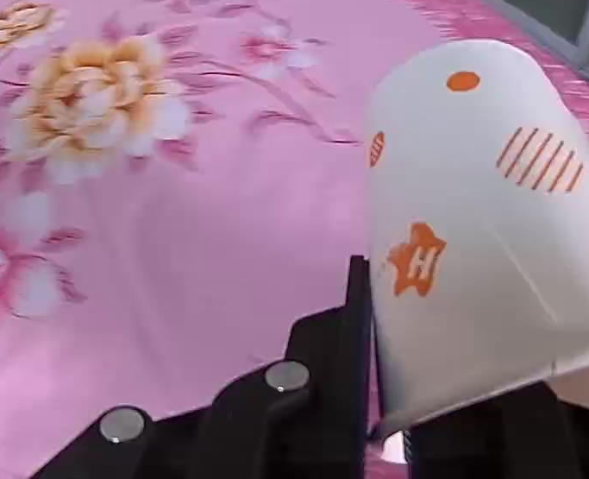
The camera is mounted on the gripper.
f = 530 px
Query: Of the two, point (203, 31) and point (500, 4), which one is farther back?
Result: That's point (500, 4).
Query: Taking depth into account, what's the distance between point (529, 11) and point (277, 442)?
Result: They're about 134.2cm apart.
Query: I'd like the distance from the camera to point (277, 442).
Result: I'd estimate 7.4cm.
